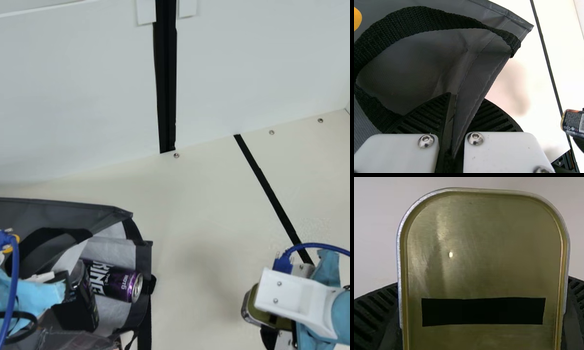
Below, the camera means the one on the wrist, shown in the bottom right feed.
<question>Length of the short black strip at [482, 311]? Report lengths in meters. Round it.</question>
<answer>Approximately 0.04 meters</answer>
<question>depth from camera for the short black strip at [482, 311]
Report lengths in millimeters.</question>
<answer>Approximately 94 millimeters</answer>
